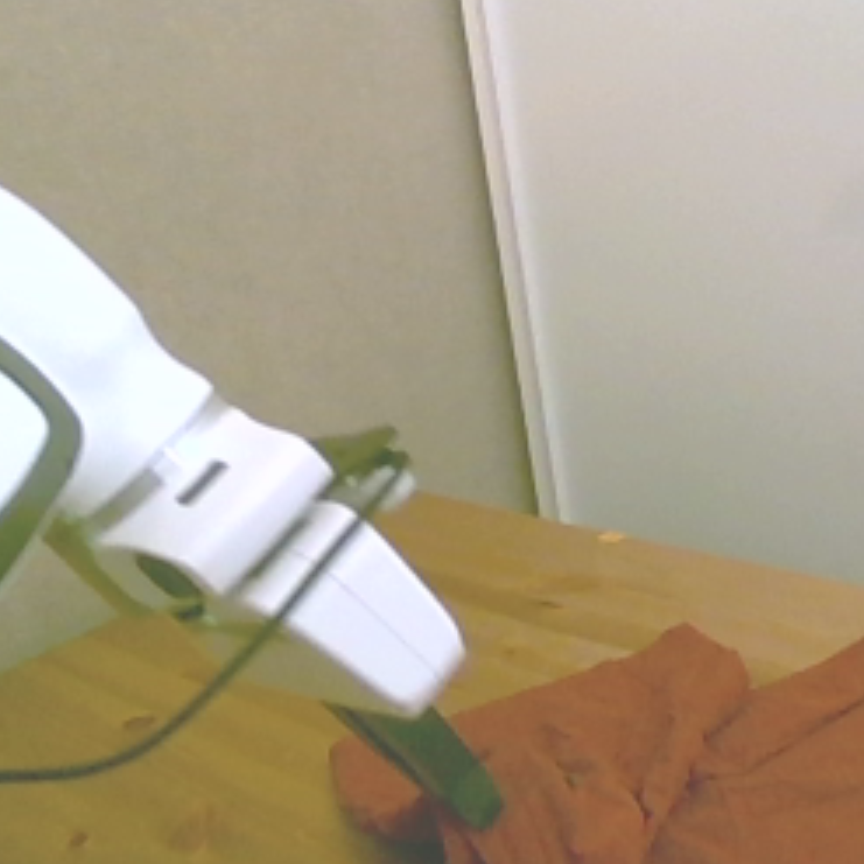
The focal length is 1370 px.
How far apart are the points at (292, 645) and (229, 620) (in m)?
0.06
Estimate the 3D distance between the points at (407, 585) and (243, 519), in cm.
6.3
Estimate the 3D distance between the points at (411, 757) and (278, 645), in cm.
8.1
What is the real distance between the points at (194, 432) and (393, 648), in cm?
11.3
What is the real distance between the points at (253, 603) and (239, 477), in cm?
4.7
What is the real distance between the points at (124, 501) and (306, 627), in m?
0.09
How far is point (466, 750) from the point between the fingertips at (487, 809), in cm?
3.6
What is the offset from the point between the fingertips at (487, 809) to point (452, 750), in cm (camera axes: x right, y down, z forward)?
-1.3, -3.3, -2.0
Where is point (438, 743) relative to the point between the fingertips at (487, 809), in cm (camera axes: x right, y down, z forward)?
-1.9, -3.7, -2.5
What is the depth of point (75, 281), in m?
0.51
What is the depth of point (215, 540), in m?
0.47
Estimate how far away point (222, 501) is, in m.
0.49
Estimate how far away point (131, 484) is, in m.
0.51
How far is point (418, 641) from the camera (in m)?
0.49
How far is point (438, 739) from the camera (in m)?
0.58
